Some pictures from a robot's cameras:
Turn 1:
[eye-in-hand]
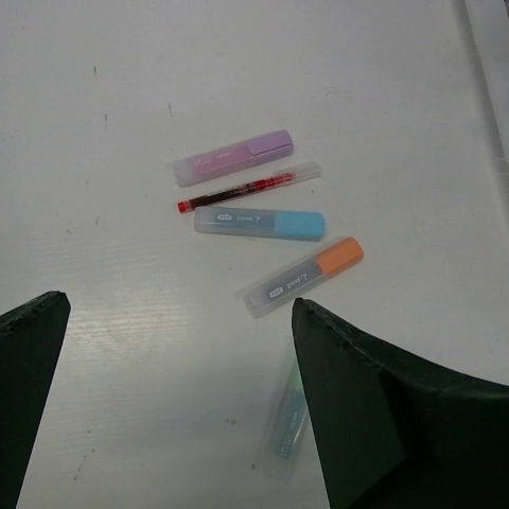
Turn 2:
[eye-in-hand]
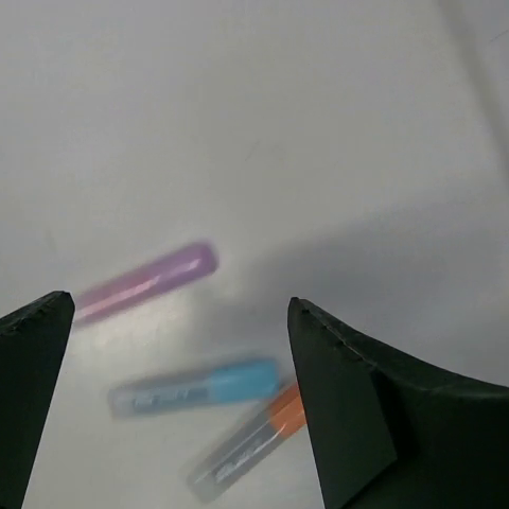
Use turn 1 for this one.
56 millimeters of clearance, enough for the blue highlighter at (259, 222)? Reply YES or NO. YES
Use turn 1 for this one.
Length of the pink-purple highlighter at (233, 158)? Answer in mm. Maybe 115 millimeters.
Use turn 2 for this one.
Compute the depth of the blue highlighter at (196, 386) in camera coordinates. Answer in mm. About 287 millimeters.
